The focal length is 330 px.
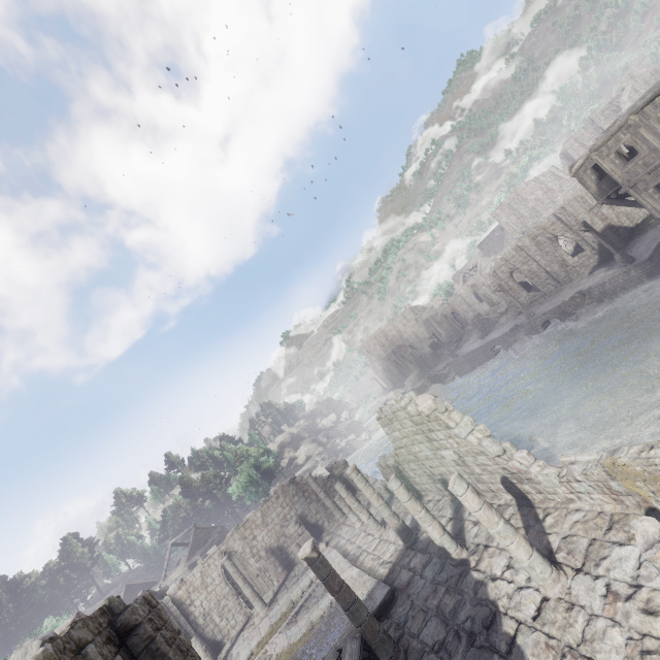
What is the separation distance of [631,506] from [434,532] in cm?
544

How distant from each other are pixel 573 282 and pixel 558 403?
58.3 feet

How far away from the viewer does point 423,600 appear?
35.2ft

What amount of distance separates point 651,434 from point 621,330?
12.0 meters

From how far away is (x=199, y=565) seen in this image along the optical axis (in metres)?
22.1

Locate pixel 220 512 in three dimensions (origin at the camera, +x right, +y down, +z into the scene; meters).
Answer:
(-23.55, 39.02, 70.75)

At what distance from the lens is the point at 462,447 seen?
11781mm

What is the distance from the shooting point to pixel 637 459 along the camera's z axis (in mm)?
7324

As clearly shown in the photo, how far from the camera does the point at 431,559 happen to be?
39.6ft

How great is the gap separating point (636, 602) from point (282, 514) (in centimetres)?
2208

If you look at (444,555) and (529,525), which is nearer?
(529,525)

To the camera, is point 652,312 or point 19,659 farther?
point 652,312

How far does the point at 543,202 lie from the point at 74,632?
63.5m

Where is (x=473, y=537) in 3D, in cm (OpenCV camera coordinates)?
(495, 715, 1135)

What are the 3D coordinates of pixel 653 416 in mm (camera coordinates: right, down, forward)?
(14359, 3824, 14656)

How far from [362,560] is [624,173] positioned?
25.0m

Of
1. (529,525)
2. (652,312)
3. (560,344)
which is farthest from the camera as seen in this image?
(560,344)

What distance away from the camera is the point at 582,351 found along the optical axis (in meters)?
24.8

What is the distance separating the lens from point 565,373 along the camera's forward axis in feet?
79.2

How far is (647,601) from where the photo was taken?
633 centimetres

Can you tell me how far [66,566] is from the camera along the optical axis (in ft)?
246

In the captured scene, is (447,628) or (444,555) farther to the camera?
(444,555)

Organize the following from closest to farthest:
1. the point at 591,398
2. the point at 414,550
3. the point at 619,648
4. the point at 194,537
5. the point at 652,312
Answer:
the point at 619,648 → the point at 414,550 → the point at 591,398 → the point at 652,312 → the point at 194,537
